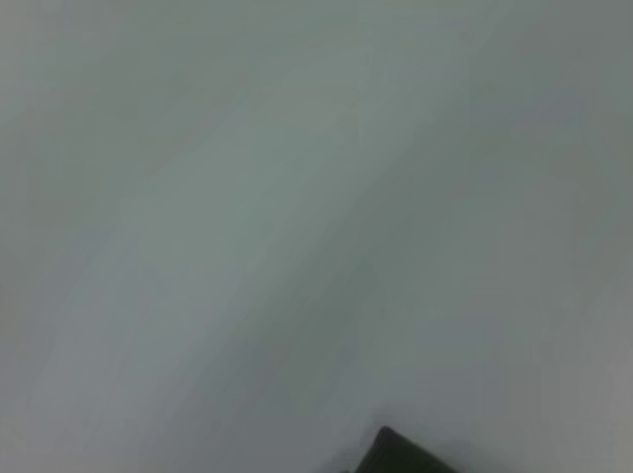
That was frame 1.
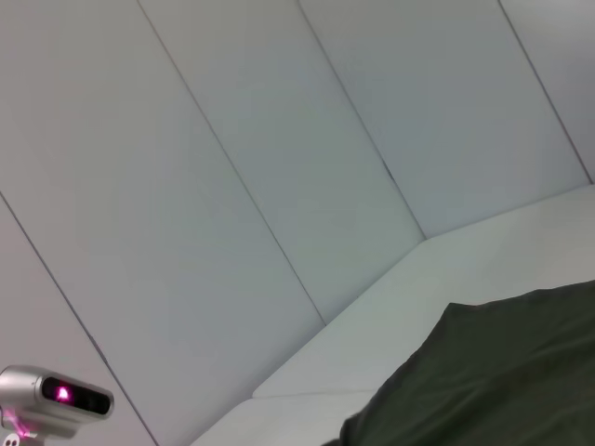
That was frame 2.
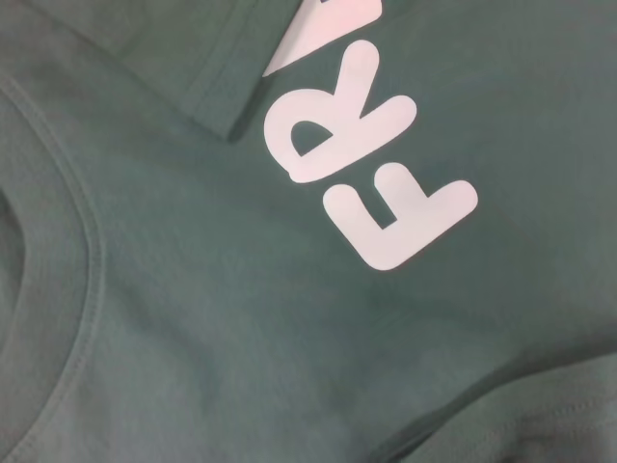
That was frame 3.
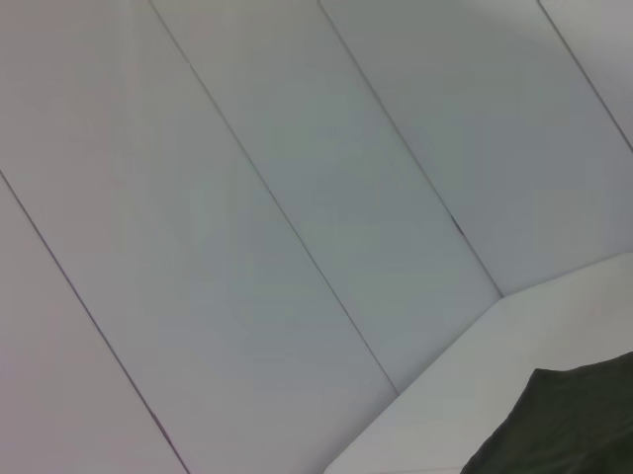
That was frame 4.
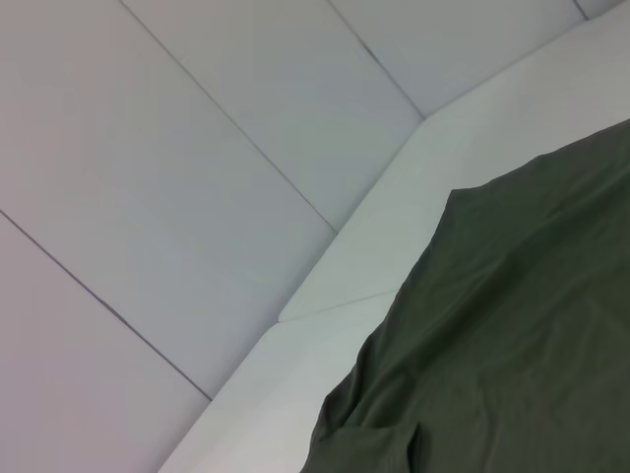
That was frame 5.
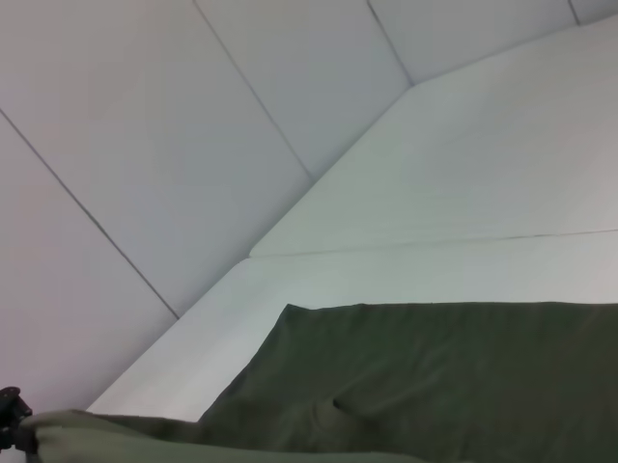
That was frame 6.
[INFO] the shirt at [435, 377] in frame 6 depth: 498 millimetres
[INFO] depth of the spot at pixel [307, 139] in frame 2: 1187 millimetres
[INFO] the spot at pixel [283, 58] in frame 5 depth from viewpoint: 1150 millimetres
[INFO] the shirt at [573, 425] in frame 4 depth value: 619 millimetres
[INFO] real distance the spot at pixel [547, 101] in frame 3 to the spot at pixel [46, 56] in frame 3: 178 millimetres
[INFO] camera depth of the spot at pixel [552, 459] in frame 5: 362 millimetres
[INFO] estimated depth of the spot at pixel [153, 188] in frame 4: 1002 millimetres
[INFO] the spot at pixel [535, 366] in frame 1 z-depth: 257 millimetres
